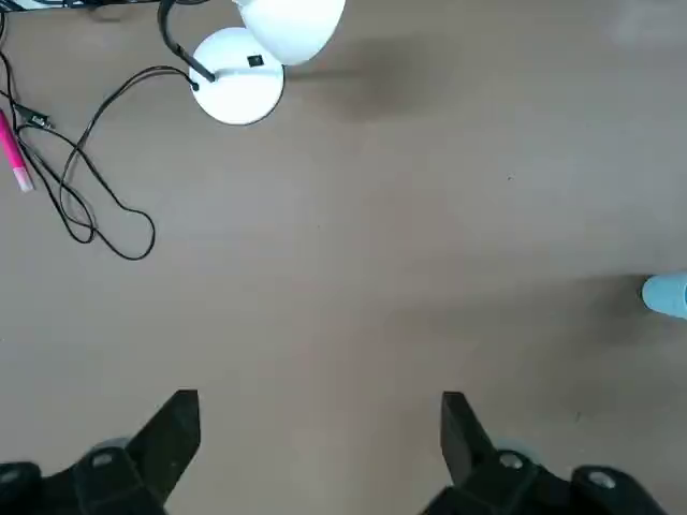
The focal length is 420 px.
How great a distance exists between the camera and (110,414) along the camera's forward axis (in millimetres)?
669

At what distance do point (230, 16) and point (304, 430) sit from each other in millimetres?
647

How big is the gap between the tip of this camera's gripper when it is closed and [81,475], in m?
0.082

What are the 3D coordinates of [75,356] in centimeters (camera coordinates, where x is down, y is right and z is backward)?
(14.9, -43.2, -66.1)

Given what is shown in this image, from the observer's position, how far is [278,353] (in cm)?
65.8

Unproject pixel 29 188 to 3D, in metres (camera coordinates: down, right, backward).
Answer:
(-0.115, -0.482, -0.629)

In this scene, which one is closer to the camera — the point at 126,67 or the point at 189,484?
the point at 126,67

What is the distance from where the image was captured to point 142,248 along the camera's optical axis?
0.645 m

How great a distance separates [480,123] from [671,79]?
291mm

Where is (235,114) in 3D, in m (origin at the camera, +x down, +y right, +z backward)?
(-0.221, -0.163, -0.615)

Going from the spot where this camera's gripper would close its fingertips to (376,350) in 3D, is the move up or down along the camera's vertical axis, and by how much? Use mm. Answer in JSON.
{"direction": "down", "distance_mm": 86}

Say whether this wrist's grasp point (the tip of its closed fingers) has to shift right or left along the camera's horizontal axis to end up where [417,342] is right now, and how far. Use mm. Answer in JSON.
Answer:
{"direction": "right", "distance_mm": 121}

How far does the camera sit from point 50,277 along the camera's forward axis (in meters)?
0.649

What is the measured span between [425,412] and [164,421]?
0.608 metres

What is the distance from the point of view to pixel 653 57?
24.19 inches

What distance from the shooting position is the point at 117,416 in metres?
0.669

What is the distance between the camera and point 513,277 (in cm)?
64.5

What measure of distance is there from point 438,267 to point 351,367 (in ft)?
0.682

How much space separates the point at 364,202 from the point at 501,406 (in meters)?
0.392

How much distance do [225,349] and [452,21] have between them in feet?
1.987

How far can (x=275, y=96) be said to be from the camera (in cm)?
61.2

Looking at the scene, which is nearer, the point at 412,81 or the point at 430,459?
the point at 412,81

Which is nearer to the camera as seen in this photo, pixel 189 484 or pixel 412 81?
pixel 412 81

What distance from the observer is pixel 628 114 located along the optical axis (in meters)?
0.622

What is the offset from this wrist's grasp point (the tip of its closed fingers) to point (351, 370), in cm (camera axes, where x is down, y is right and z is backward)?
(11.9, 1.8, -50.4)
